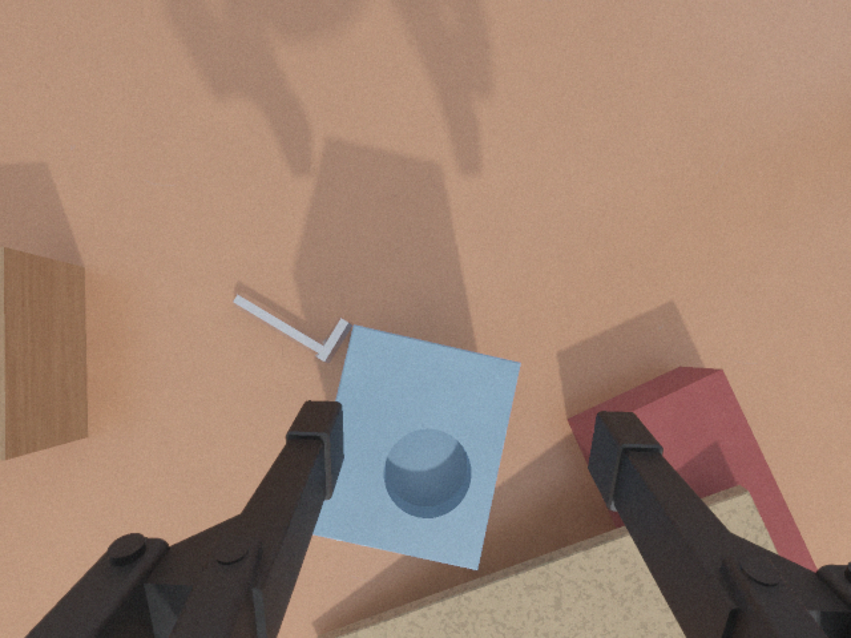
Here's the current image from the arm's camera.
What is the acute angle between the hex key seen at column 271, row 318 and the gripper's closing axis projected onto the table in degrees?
approx. 29 degrees

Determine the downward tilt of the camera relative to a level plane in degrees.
approx. 86 degrees

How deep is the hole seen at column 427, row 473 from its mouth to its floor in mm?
approx. 10 mm

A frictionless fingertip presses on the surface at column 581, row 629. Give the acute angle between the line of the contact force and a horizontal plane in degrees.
approx. 78 degrees

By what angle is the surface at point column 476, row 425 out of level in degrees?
approx. 0 degrees

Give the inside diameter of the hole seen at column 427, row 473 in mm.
approx. 25 mm

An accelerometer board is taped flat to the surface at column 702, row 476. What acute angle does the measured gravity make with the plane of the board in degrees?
approx. 90 degrees

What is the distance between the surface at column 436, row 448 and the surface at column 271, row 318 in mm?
approx. 104 mm

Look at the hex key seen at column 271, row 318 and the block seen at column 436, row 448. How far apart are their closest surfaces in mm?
approx. 10 mm

